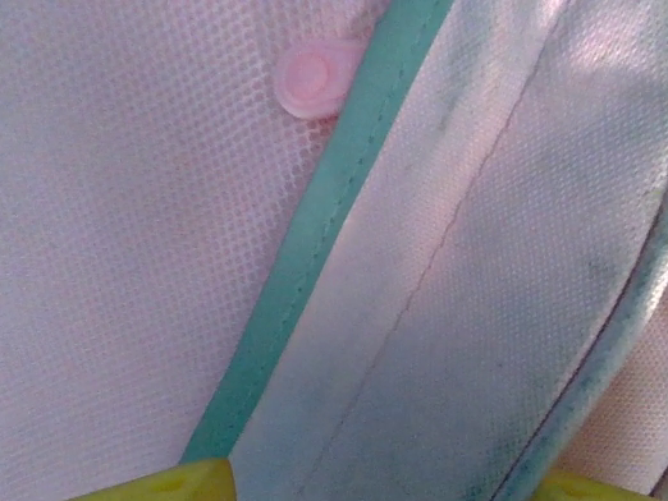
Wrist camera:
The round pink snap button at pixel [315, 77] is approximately 14 mm in width.
